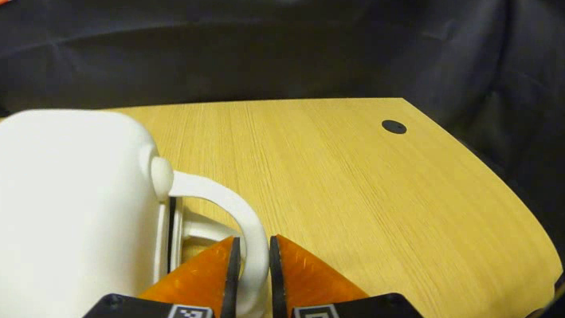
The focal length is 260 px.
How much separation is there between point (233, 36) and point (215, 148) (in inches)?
9.23

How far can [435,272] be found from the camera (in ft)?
0.715

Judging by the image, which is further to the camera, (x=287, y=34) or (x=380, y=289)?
(x=287, y=34)

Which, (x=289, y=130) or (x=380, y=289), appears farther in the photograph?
(x=289, y=130)

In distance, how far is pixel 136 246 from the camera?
0.119 m

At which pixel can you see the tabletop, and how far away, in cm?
(393,126), 45.9 cm

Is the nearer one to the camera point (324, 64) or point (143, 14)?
point (143, 14)

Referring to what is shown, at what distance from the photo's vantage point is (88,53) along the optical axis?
323 millimetres

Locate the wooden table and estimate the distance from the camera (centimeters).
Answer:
(390, 201), 30.6 centimeters

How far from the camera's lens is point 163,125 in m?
0.400

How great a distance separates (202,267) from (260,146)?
280 mm

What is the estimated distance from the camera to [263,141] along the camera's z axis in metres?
0.388

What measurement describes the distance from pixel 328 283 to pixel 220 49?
44.3cm

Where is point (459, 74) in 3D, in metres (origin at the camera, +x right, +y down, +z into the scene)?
(0.521, -0.254, 0.561)

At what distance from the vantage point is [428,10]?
42.6 centimetres

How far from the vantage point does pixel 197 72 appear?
1.397 feet

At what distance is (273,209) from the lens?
284 millimetres

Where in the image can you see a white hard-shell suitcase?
[48,217]

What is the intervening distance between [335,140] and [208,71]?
27.3 cm

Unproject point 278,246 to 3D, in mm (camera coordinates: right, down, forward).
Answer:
(-1, 56, 133)
